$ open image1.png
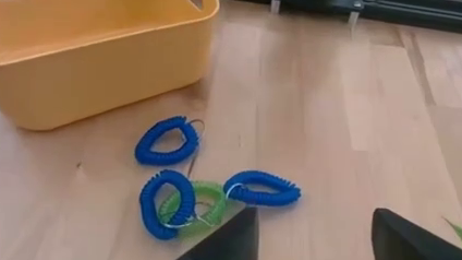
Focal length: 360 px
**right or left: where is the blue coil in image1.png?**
left

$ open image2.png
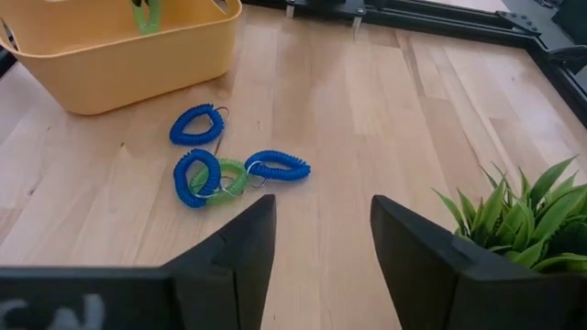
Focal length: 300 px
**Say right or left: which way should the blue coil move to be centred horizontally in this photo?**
right

